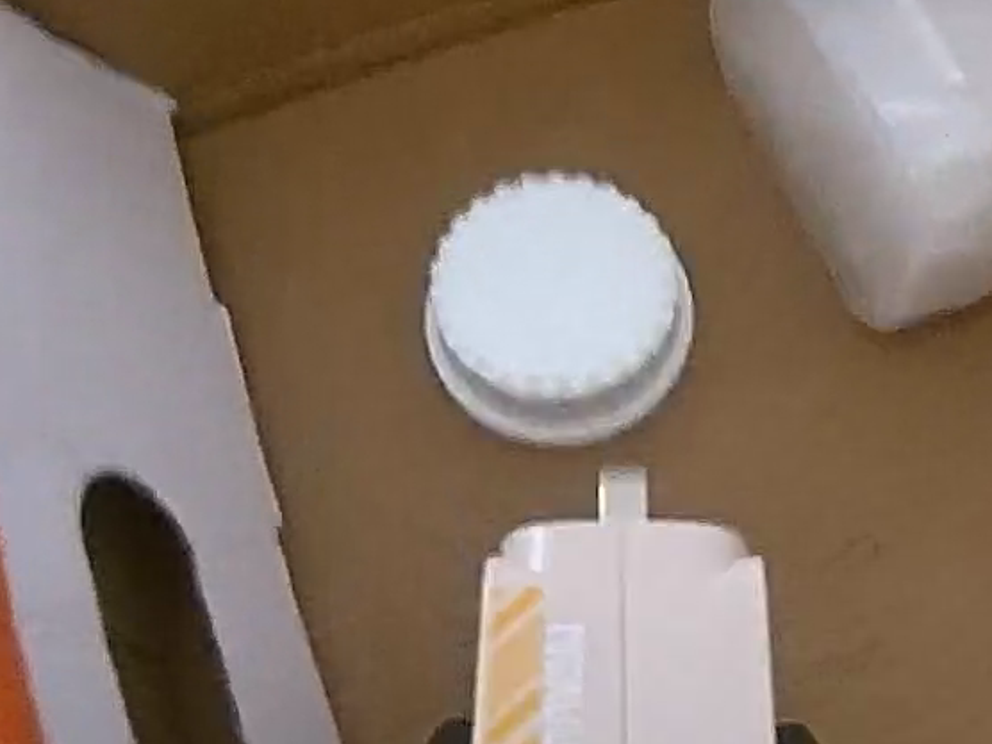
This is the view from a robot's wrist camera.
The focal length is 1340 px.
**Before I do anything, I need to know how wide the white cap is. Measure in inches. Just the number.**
1.5

